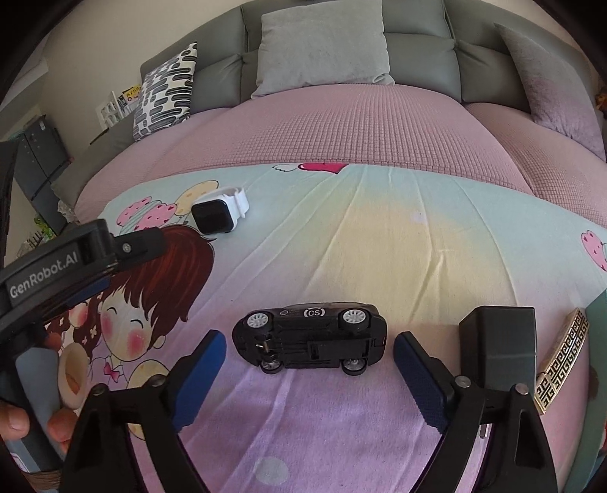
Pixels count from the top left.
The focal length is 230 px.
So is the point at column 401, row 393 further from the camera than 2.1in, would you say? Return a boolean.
True
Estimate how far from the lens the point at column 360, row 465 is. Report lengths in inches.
~3.2in.
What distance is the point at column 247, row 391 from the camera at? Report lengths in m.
~0.113m.
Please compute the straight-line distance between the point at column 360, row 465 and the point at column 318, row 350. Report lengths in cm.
~6.5cm.
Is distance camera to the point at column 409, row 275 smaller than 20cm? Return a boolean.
True
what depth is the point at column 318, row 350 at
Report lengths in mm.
~104mm.
